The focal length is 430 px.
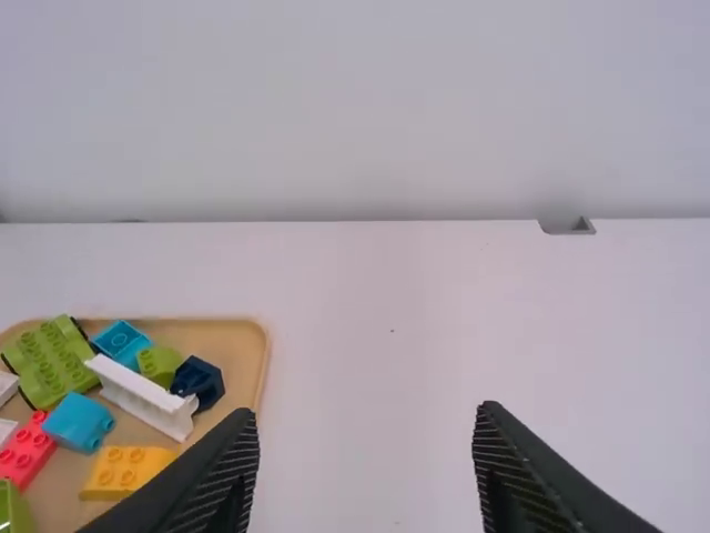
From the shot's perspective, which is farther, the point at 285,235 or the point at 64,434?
the point at 285,235

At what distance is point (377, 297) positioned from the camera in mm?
462

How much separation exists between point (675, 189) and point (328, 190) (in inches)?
17.60

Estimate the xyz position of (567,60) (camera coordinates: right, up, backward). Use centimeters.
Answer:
(21.4, 22.2, -45.4)

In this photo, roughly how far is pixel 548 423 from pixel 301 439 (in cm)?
20.3

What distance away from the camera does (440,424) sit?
1.167ft

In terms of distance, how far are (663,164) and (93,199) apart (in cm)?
73.8

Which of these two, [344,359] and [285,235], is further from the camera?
[285,235]

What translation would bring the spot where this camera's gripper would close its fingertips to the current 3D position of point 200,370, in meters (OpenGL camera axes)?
(-0.137, -0.048, -0.265)

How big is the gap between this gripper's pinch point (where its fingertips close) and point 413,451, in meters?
0.271

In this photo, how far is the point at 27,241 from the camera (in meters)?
0.537

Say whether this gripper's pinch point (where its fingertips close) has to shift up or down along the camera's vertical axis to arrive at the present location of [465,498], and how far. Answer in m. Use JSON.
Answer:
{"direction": "down", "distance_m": 0.131}

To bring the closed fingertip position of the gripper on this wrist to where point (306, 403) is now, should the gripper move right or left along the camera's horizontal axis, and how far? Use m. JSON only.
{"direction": "left", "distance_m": 0.050}

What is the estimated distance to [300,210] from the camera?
58.5 cm

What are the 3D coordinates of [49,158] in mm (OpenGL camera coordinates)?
(-396, 141, -538)

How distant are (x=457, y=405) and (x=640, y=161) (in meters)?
0.395

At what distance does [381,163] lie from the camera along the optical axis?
0.536 m

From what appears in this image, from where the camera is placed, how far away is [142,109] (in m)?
0.495

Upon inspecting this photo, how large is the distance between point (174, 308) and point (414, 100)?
0.345 metres

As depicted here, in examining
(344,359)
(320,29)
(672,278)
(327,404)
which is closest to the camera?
(327,404)

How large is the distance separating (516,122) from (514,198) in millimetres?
104

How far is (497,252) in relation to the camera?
511mm

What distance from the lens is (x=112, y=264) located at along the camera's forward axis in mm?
503

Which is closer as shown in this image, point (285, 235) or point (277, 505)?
point (277, 505)

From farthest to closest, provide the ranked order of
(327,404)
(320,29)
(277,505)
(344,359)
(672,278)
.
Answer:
(672,278) → (320,29) → (344,359) → (327,404) → (277,505)

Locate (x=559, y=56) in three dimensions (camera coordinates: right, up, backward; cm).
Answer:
(20.5, 22.6, -45.1)

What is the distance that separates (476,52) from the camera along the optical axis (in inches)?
17.72
